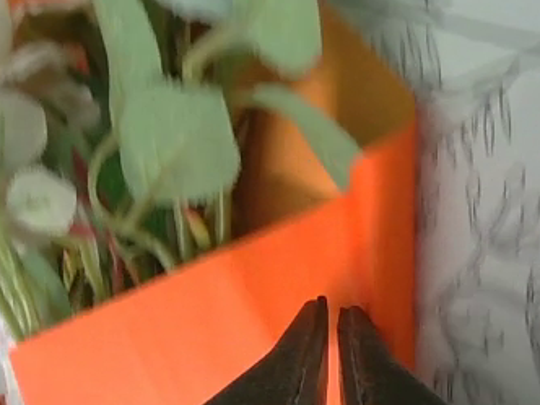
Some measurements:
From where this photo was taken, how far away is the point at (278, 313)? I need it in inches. The point at (278, 313) appears at a camera distance of 5.9 in.
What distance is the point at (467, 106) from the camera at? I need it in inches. The camera sees the point at (467, 106) at a depth of 4.5 in.
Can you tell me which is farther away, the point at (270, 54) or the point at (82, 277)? Between the point at (270, 54) and the point at (82, 277), the object deeper in the scene is the point at (82, 277).
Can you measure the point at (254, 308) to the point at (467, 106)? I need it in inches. The estimated distance from the point at (467, 106) to the point at (254, 308) is 2.7 in.
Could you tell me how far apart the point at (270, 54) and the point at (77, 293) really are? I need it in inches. The straight-line distance between the point at (270, 54) and the point at (77, 293) is 4.8 in.
